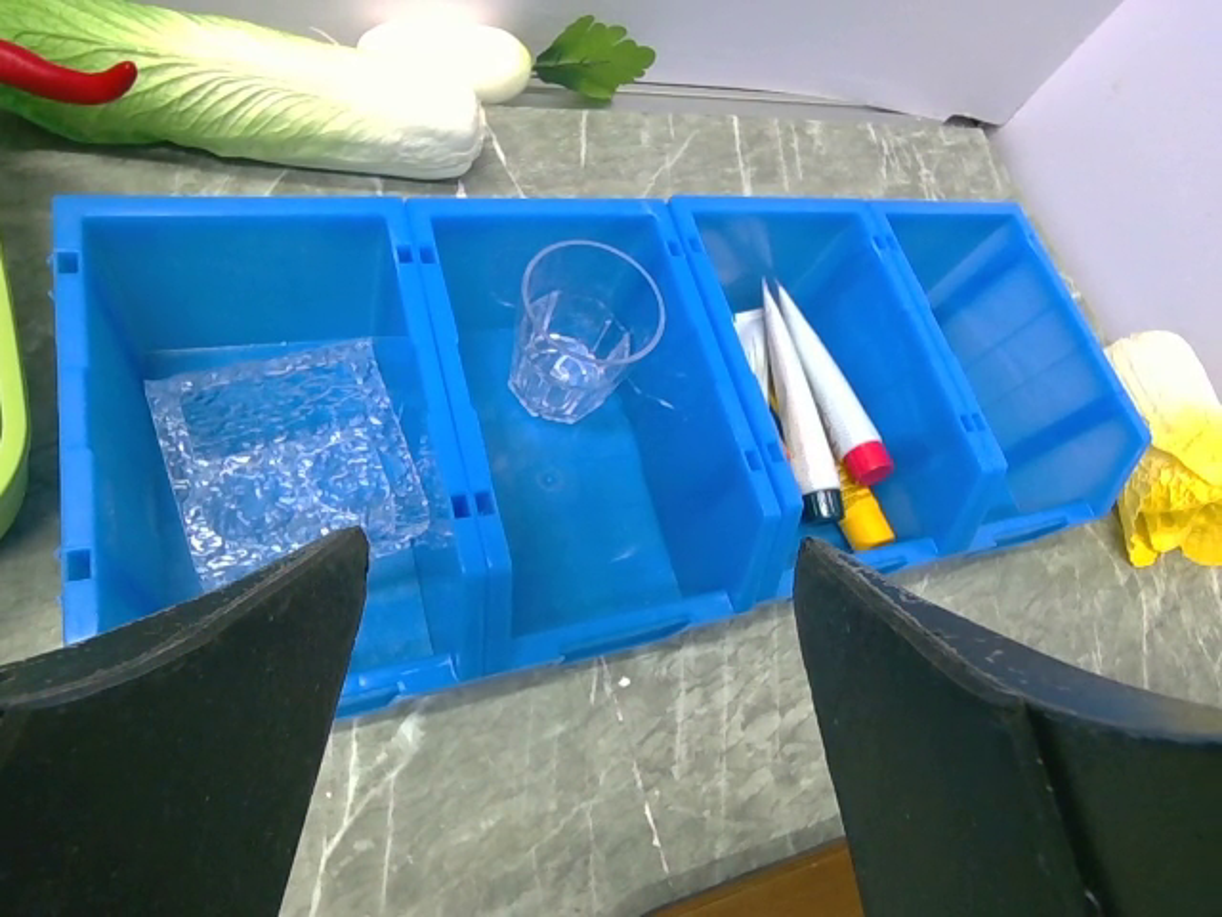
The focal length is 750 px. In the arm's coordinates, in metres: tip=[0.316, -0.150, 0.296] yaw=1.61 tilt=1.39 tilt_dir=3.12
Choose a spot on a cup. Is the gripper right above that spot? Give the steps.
Cup: at (592, 310)
Going straight down, the gripper lands at: (420, 742)
Offset right in the picture ≈ 0.067 m
Offset up in the picture ≈ 0.261 m
Picture right, in the arm's axes = (cos(yaw), sin(yaw)) = (cos(1.61), sin(1.61)) = (-0.039, 0.999)
Picture up, in the arm's axes = (-sin(yaw), cos(yaw)) = (-0.999, -0.039)
Move = offset right · picture right + offset up · picture up = 0.067 · (-0.039, 0.999) + 0.261 · (-0.999, -0.039) = (-0.263, 0.057) m
Goal = tip + move = (0.316, -0.150) + (-0.263, 0.057) = (0.053, -0.093) m
Length of the move = √((-0.263)² + 0.057²) = 0.269 m
Lined up (within 0.02 m)? 0.269 ≥ 0.02, so no
